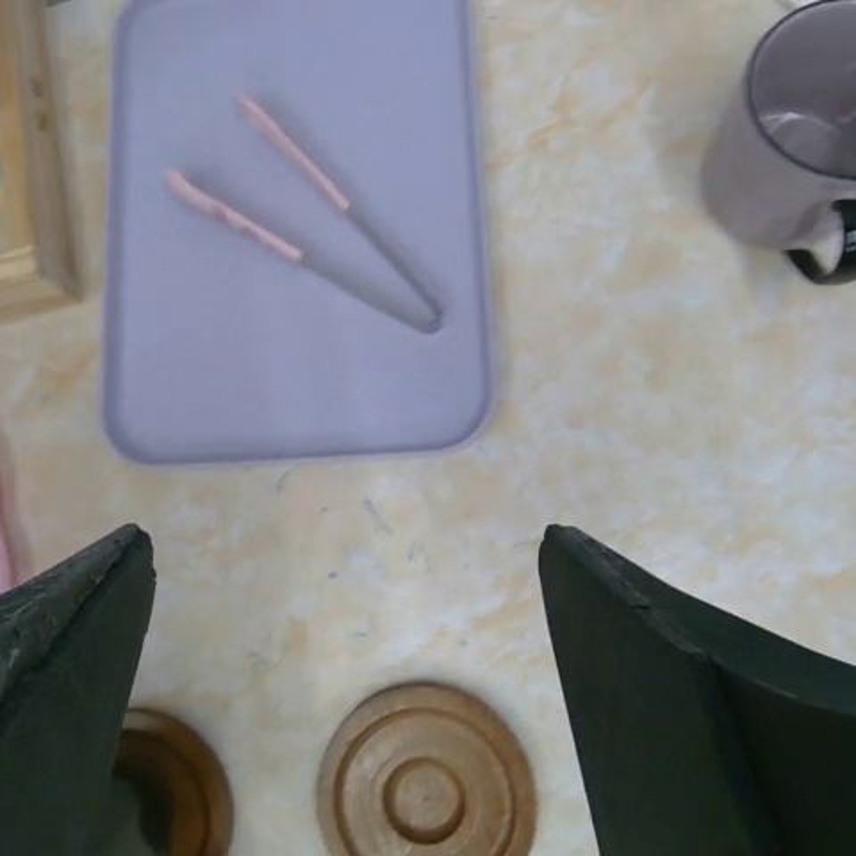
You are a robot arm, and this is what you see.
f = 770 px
> To slide the mauve mug toward the centre of the photo, which side of it should you push on, right or left?
A. right
B. left
A. right
> Coming at the mauve mug from the side nearest the gripper: is that from the left or right in the image?
A. right
B. left
B. left
> For someone facing the lens head-on, which arm, right or left, would have to reach across their body to touch the tray located at (257, 370)?
A. left
B. right
A. left
